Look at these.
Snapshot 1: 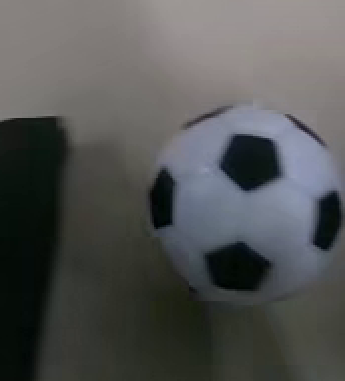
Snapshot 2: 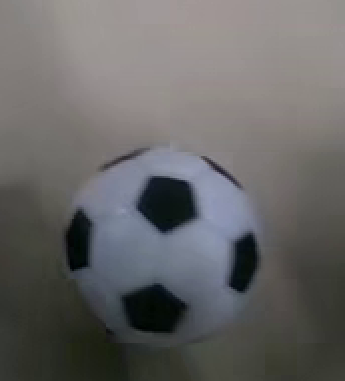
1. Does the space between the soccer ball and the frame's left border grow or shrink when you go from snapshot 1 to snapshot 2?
Shrink.
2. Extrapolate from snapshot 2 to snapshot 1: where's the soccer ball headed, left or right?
Right.
